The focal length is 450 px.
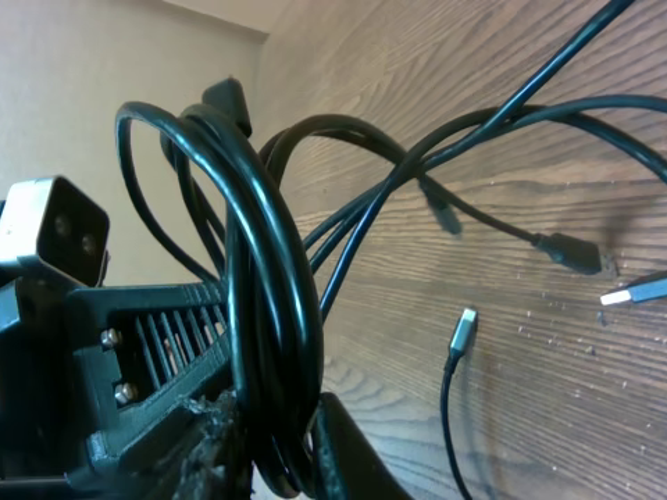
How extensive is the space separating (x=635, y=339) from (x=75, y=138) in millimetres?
866

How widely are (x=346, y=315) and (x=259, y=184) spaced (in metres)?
0.385

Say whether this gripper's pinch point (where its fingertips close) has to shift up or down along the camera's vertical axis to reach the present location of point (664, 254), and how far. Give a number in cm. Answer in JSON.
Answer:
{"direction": "up", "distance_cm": 3.2}

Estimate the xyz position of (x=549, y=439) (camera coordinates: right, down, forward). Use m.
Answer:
(0.113, 0.100, 0.248)

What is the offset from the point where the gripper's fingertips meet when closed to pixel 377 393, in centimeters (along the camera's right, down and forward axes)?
(4.6, 9.1, 30.4)

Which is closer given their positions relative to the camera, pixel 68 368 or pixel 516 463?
pixel 68 368

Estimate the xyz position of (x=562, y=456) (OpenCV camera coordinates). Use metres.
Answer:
(0.116, 0.105, 0.241)

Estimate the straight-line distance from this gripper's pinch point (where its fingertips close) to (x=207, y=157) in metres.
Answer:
0.056

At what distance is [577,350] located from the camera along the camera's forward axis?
24.0cm

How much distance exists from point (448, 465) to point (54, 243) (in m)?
0.277

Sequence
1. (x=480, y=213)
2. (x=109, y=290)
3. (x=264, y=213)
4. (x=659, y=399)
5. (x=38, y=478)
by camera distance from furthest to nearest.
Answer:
(x=480, y=213), (x=659, y=399), (x=109, y=290), (x=38, y=478), (x=264, y=213)

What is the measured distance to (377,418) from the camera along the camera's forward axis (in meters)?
0.394

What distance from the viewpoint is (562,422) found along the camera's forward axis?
0.796 ft

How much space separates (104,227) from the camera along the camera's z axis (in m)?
0.212

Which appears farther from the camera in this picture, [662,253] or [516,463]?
[516,463]

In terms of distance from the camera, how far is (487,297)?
0.298m

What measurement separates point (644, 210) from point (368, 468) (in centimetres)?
21.1

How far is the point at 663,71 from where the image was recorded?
21.7 centimetres

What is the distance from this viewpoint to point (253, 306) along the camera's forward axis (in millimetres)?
88

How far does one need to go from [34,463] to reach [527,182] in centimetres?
27.4

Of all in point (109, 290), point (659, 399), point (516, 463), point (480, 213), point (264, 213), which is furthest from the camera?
point (480, 213)

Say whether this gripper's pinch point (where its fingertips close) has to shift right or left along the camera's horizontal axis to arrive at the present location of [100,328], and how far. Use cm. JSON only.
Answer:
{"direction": "left", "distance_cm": 7.1}

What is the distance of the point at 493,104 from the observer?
30.9 cm

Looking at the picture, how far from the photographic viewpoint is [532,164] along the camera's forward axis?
0.277 m

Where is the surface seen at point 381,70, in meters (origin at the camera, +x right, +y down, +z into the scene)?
(0.047, -0.179, 0.452)

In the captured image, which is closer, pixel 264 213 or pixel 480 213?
pixel 264 213

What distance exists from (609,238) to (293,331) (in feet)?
0.662
